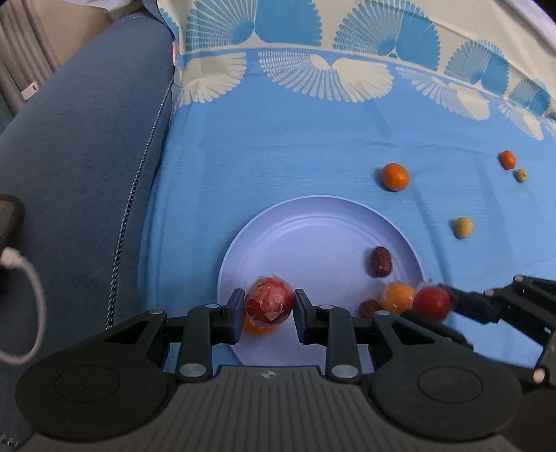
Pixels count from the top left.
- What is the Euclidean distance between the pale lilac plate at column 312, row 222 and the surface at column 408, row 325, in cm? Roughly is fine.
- roughly 19 centimetres
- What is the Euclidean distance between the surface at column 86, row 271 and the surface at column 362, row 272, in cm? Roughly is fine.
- roughly 26 centimetres
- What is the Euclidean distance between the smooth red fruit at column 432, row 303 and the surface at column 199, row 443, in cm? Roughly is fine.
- roughly 16 centimetres
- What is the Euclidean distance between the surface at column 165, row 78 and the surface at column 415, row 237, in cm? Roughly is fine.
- roughly 44 centimetres
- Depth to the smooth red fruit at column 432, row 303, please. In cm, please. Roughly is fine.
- Depth: 14 centimetres.
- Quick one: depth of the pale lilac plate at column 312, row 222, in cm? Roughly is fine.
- Depth: 27 centimetres.
